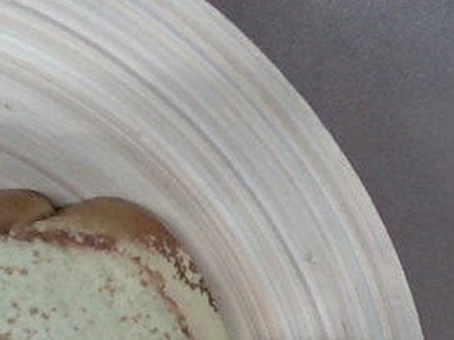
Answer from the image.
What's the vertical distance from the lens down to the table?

It's 17.8 cm up.

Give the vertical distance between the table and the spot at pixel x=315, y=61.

Its height is 0.0 cm.

